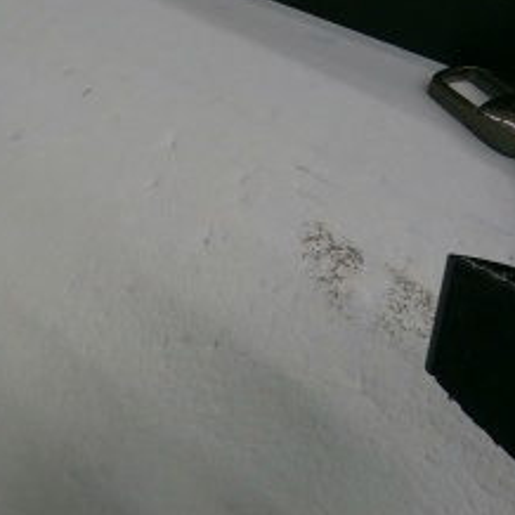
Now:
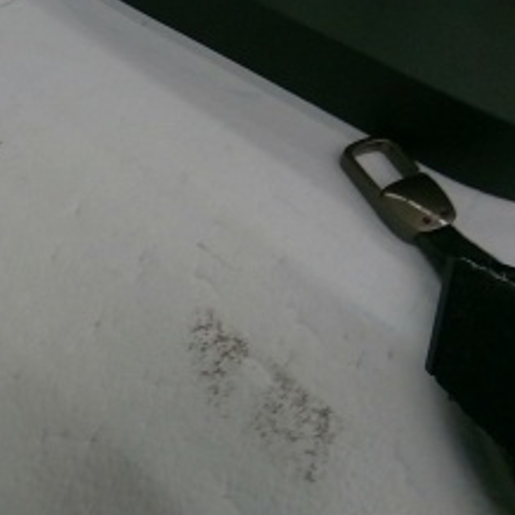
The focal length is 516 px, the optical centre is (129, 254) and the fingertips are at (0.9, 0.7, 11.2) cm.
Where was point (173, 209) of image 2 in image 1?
[267, 137]
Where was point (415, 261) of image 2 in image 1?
out of view
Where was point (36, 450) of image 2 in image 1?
[158, 354]
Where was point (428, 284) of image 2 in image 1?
out of view
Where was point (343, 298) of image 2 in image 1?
[453, 208]
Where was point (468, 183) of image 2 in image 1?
out of view
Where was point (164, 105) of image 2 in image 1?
[244, 52]
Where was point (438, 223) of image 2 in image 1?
out of view
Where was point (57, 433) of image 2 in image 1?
[179, 338]
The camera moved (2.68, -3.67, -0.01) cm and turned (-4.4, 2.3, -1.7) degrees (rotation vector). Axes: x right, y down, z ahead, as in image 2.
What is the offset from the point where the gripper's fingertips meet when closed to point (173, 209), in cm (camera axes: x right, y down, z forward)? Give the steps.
Same point in image 1: (267, 137)
Lens distortion: small
With the camera's turn undone = (267, 137) rotated by (4.4, -2.3, 1.7) degrees = (252, 100)
Shift in y = 100 − 209 = -109 px
Pixels from centre = 100 − 254 = -154 px
Depth = (focal length × move down − pixels from centre × move ahead) ÷ shift = (516 × (-3.67) − (-154) × (-0.01)) ÷ (-109) = (-1893.72 − 1.54) ÷ (-109) = -1895.26 ÷ (-109) = 17.4 cm
Right of the camera = (x − centre x) × depth ÷ focal length = (173 − 129) × 17.4 ÷ 516 = 1.5 cm
Down from the camera = (y − centre y) × depth ÷ focal length = (209 − 254) × 17.4 ÷ 516 = -1.5 cm
Offset = (right, down, depth) − fingertips = (1.5, -1.5, 17.4) − (0.9, 0.7, 11.2) = (0.6, -2.2, 6.2) cm
Would closing now pinch that exact spot? no
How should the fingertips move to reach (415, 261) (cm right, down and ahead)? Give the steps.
Same point in image 1: out of view, so can't triangulate
Estimated depth ≈ 16.4 cm
Right of the camera = (x − centre x) × depth ÷ focal length = (415 − 129) × 16.4 ÷ 516 = 9.1 cm
Down from the camera = (y − centre y) × depth ÷ focal length = (261 − 254) × 16.4 ÷ 516 = 0.2 cm
Offset = (right, down, depth) − fingertips = (9.1, 0.2, 16.4) − (0.9, 0.7, 11.2) = (8.2, -0.5, 5.2) cm
Would closing now pinch that exact spot? no
